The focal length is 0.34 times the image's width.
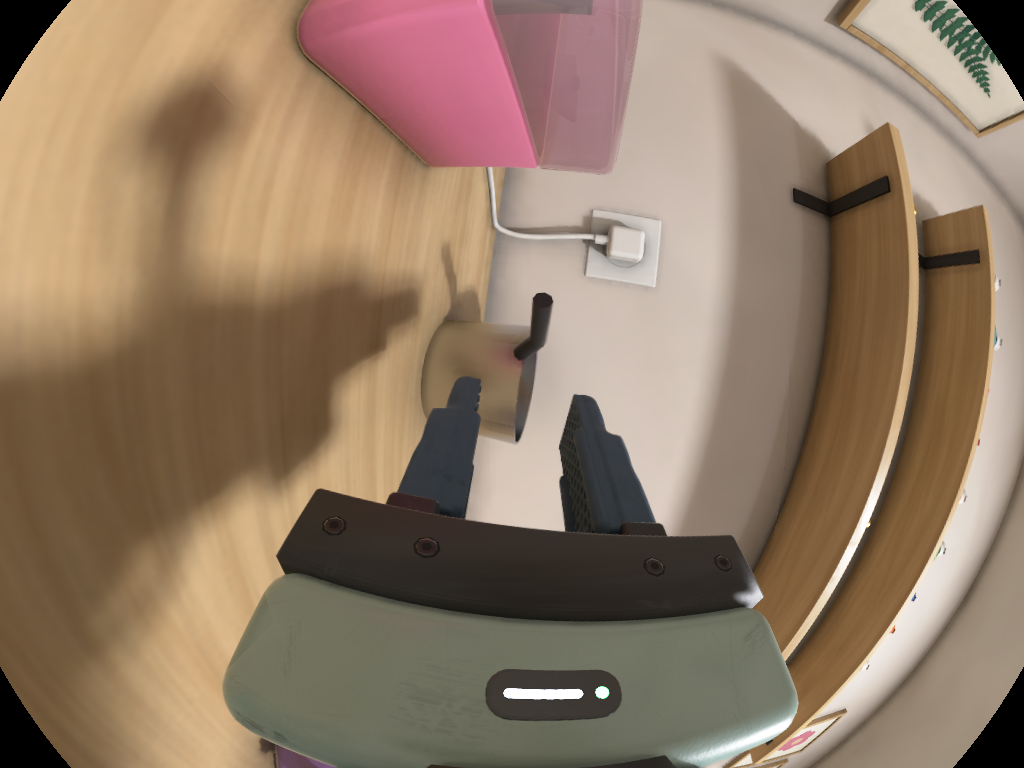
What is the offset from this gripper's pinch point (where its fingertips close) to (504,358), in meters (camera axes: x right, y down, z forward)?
(-0.010, -0.031, 0.098)

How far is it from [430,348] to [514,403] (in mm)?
78

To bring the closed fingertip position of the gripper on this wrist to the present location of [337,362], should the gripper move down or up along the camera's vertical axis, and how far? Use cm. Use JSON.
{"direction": "up", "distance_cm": 2.4}

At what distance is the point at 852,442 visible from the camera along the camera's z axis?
25.8 centimetres

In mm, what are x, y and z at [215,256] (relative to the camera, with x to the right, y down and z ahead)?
(-93, -40, 78)

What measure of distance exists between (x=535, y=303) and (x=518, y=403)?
159mm

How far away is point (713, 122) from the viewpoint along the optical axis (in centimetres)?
31.8

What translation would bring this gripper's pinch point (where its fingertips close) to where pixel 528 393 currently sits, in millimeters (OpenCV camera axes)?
(12, -4, 188)

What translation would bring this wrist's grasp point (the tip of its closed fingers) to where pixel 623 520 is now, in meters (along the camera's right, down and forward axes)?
(0.024, 0.022, -0.071)

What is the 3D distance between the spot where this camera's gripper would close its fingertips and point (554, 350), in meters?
0.261

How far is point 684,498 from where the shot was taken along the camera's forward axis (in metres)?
0.400

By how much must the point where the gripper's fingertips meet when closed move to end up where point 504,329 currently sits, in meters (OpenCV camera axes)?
(-0.010, -0.055, 0.117)

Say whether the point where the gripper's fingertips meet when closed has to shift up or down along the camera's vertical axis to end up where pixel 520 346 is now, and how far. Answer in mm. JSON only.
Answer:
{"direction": "up", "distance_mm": 39}

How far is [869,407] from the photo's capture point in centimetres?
23.7

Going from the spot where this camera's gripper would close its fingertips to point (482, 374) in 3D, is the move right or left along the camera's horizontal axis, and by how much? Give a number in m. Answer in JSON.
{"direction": "left", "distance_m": 0.025}

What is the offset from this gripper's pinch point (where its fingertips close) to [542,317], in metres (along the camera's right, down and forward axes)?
(0.013, -0.051, 0.047)

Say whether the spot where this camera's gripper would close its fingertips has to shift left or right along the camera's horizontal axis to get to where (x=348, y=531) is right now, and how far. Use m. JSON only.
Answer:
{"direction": "left", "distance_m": 0.034}

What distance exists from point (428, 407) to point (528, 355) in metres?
0.090

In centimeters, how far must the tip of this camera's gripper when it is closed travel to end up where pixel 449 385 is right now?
11.6

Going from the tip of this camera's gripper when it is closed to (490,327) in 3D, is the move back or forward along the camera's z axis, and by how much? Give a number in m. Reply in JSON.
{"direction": "forward", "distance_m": 0.121}
